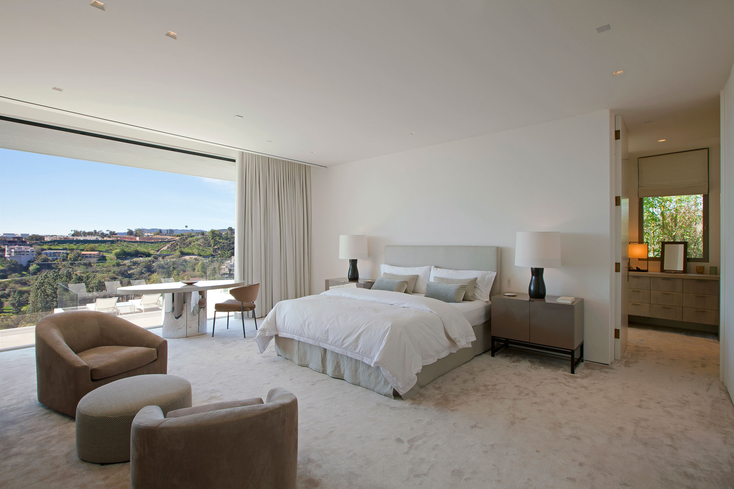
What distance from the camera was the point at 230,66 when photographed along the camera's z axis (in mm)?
2883

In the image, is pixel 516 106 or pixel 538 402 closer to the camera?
pixel 538 402

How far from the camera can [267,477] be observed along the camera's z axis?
61.9 inches

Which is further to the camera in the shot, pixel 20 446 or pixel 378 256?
pixel 378 256

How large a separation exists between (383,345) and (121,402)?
1.76 metres

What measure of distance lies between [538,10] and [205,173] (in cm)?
534

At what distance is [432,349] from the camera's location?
320 centimetres

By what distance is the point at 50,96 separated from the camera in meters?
3.46

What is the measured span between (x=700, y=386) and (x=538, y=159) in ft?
8.65

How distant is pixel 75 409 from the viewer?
2.60 m

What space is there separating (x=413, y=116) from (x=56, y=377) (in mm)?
3899

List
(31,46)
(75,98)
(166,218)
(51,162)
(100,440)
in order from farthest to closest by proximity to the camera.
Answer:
(166,218) → (51,162) → (75,98) → (31,46) → (100,440)

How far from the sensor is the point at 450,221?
5039 mm

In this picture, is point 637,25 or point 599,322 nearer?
point 637,25

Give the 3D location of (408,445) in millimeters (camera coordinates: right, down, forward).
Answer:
(259, 1263, 2299)

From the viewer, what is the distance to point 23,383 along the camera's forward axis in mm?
3287

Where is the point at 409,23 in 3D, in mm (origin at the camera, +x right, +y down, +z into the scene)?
(268, -1409, 2326)

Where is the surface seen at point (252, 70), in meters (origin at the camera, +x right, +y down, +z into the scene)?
(-0.93, -1.41, 2.96)

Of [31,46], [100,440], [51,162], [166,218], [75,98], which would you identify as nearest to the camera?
[100,440]

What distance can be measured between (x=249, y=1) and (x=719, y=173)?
644 cm

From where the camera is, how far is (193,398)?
117 inches

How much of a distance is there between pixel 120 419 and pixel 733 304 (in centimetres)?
436

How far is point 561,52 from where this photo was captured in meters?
2.65
